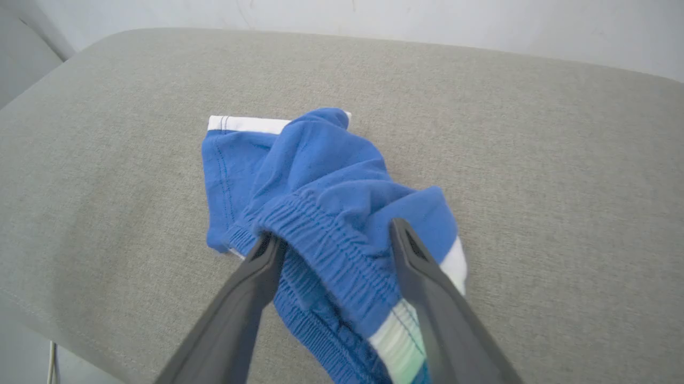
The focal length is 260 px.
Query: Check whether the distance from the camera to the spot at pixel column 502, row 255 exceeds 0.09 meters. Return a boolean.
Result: True
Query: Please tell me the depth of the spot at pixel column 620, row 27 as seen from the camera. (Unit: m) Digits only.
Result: 0.407
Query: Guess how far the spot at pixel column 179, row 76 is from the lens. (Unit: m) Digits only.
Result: 0.353
